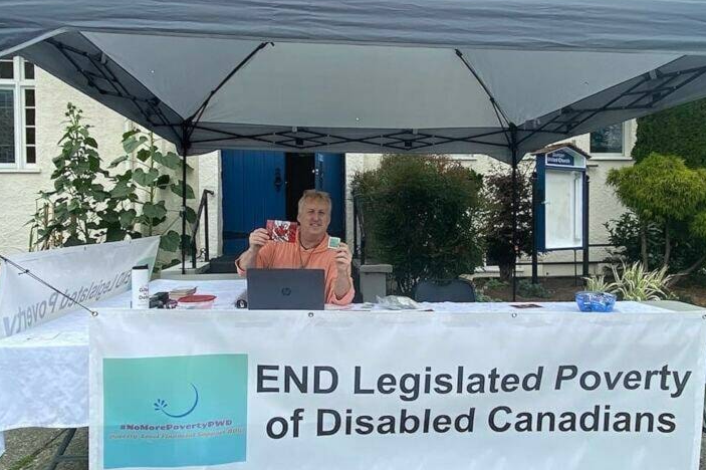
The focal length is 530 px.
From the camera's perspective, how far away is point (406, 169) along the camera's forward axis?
22.6 feet

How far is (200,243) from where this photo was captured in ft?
24.3

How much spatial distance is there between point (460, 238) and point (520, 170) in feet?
8.02

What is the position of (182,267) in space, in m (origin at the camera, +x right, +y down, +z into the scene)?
(-1.92, 0.36, 5.95)

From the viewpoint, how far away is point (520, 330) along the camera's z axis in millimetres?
2389

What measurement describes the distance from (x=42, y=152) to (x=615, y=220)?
9.46 metres

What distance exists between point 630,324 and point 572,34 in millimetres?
1330

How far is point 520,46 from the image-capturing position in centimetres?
225

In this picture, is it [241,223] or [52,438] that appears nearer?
[52,438]

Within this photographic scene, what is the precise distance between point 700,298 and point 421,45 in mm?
7218

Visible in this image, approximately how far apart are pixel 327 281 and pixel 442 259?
3745 millimetres

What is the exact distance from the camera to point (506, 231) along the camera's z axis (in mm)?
7741

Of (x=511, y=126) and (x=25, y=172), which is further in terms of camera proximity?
(x=25, y=172)

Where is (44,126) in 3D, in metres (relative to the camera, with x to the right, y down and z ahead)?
(-4.62, -1.64, 7.93)

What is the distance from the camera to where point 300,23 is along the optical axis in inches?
84.4

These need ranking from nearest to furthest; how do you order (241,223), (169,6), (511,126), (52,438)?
(169,6)
(52,438)
(511,126)
(241,223)

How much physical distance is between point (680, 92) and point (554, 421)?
2.63m

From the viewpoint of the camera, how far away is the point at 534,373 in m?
2.42

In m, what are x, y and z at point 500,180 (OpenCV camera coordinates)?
(2.22, -0.82, 7.91)

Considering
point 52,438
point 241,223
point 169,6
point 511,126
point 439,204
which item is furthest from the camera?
point 241,223

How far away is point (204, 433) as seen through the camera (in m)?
2.26

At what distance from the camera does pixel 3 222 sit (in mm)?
7864

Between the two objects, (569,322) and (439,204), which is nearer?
(569,322)
